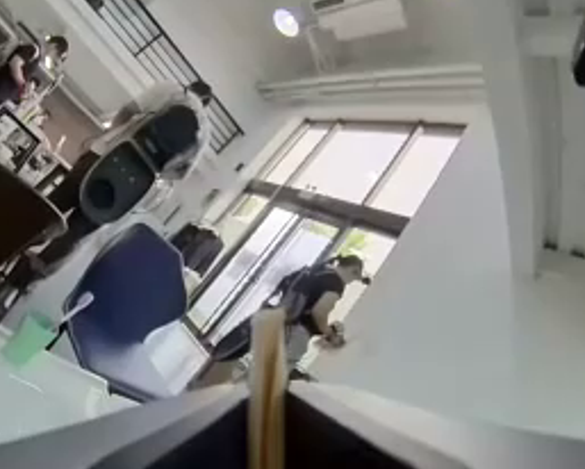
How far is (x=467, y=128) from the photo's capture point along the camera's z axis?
385.3cm

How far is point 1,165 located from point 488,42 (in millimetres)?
1887

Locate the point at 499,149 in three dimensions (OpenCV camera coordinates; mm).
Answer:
(1200, -482, 1813)

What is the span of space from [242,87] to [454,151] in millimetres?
4336

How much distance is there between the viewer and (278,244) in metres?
4.755

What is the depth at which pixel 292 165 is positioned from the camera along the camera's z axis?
5.660 m

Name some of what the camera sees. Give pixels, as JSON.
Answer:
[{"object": "packet", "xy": [267, 440]}]

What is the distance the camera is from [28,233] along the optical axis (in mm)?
829

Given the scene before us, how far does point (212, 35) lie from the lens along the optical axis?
18.356 feet

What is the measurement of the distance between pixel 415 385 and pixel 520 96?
2.092 meters

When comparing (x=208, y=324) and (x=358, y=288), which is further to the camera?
(x=208, y=324)

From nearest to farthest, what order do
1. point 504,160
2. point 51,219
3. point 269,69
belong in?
point 51,219 < point 504,160 < point 269,69

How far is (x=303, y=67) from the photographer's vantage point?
252.08 inches

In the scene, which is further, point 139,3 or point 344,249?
point 139,3

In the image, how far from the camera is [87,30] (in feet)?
13.946

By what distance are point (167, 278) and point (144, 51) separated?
17.967 ft

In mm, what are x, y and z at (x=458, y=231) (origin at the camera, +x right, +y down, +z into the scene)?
(1572, -26, 3119)

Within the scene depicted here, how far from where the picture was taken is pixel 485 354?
235.4 centimetres
